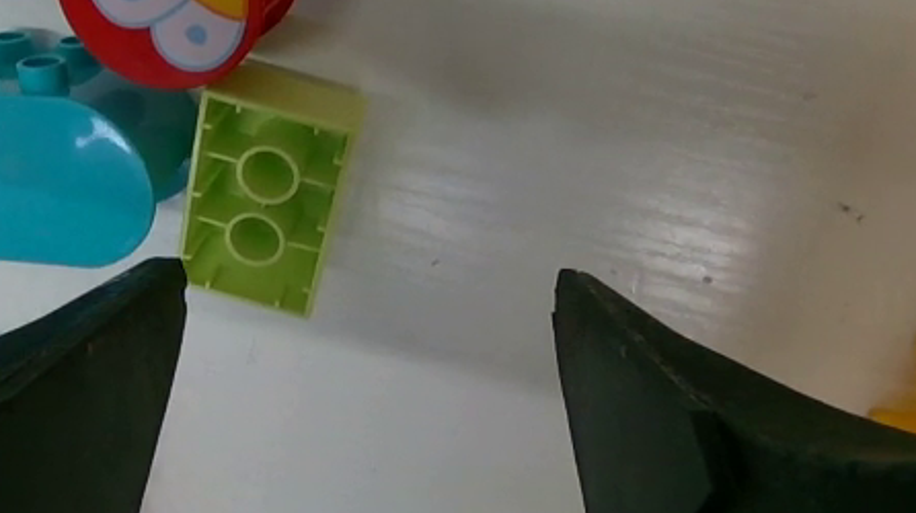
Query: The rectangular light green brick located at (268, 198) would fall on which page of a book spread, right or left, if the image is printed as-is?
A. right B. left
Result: B.
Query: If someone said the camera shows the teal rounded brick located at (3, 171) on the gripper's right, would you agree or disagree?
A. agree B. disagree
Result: B.
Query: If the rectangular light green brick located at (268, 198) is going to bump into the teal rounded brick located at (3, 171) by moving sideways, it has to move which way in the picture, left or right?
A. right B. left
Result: B.
